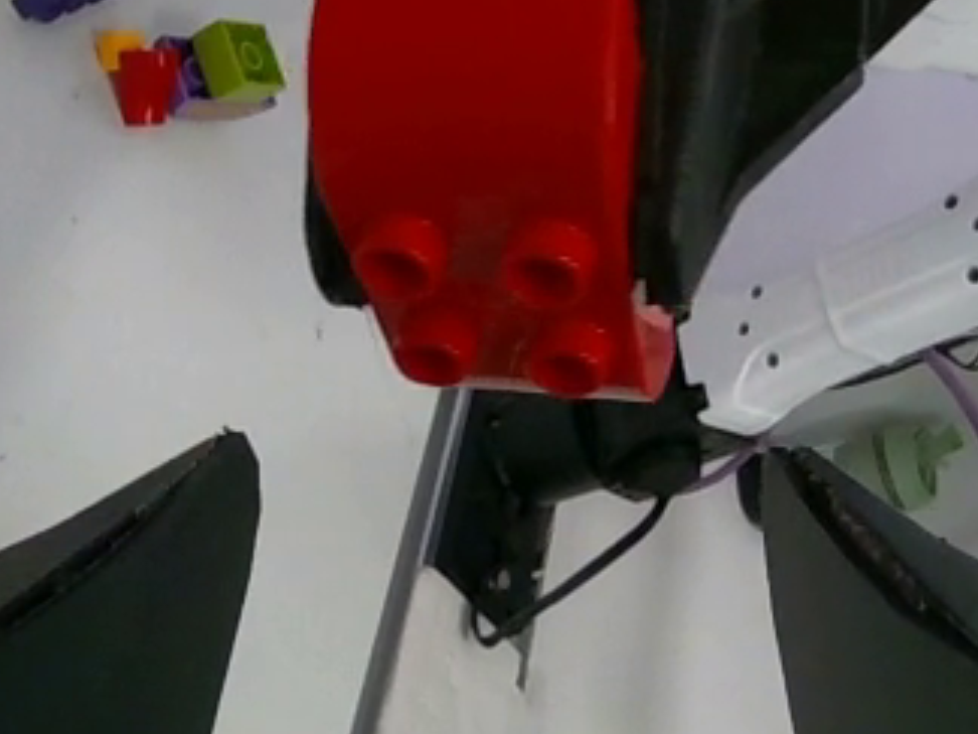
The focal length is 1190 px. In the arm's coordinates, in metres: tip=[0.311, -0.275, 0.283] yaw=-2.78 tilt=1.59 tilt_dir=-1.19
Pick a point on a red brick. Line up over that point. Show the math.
Red brick: at (490, 179)
Going straight down, the gripper lands at: (504, 462)
Gap right in the image ~ -0.039 m
Gap up in the image ~ 0.002 m
Image right, in the arm's axes = (cos(yaw), sin(yaw)) = (cos(-2.78), sin(-2.78)) = (-0.935, -0.354)
Image up, in the arm's axes = (-sin(yaw), cos(yaw)) = (0.354, -0.935)
Move = gap right * image right + gap up * image up = -0.039 * (-0.935, -0.354) + 0.002 * (0.354, -0.935) = (0.037, 0.012) m
Goal = tip + move = (0.311, -0.275) + (0.037, 0.012) = (0.348, -0.263) m
Distance to move = sqrt(0.037**2 + 0.012**2) = 0.039 m
Lined up to begin with (within 0.02 m)? 0.039 >= 0.02, so no
